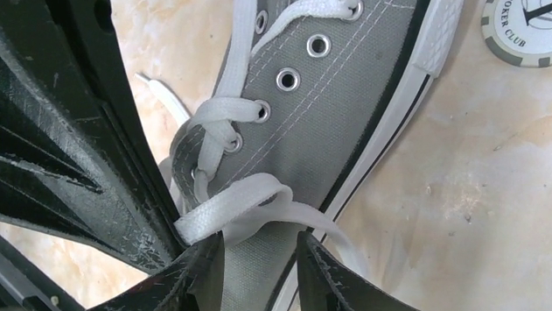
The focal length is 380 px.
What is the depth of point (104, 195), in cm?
11.3
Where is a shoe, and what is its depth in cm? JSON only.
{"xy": [343, 37], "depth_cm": 13.8}
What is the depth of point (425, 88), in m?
0.151
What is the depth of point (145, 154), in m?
0.118
